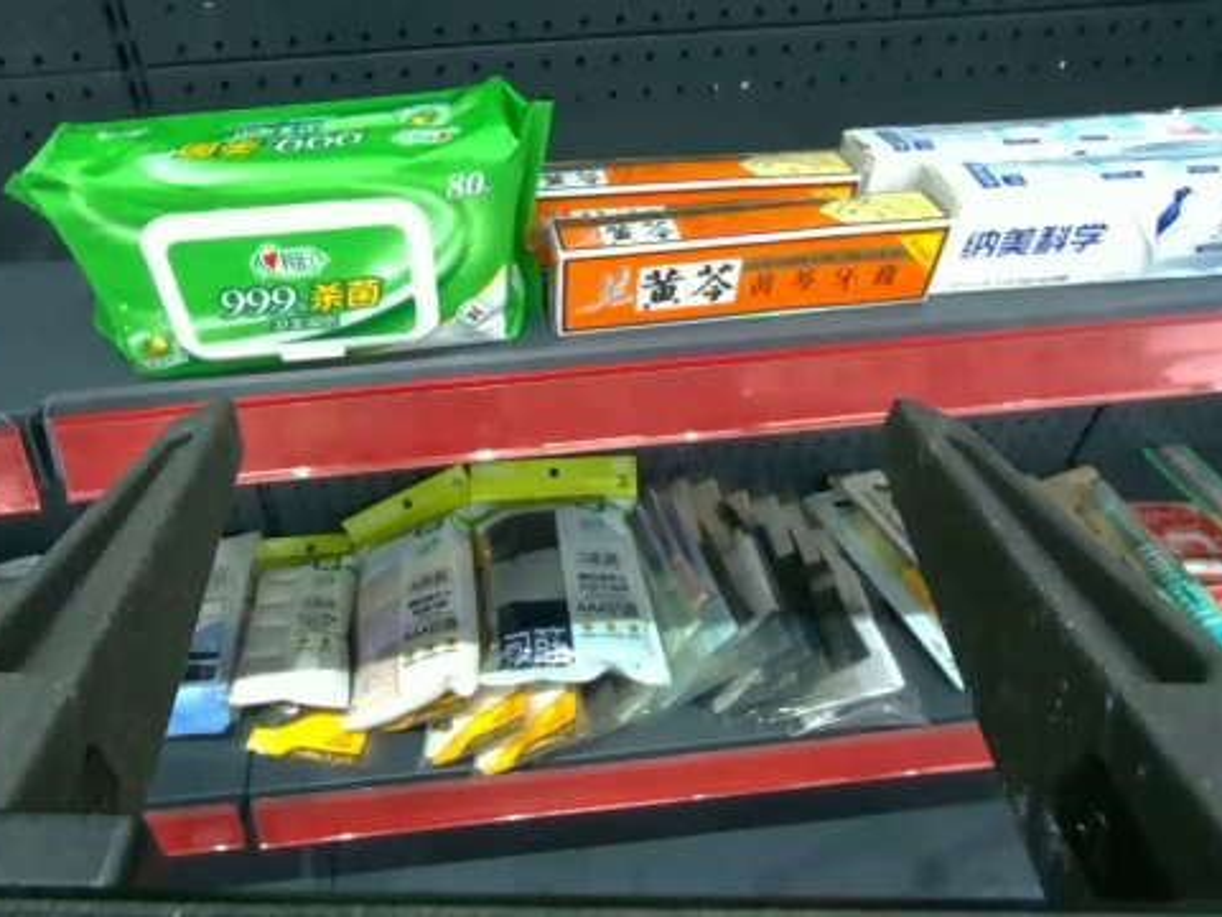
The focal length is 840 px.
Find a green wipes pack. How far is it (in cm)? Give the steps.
Pixel: (299, 230)
Edge pixels: (274, 111), (301, 356)
Size in pixels = √((301 − 274)² + (356 − 111)²) = 246 px
True size ≈ 11.1 cm
Distance from the camera = focal length × true size / size in pixels = 840 × 11.1 / 246 = 37.9 cm
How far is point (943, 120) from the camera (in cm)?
63.6
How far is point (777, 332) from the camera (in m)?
0.42
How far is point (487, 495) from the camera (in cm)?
84.3
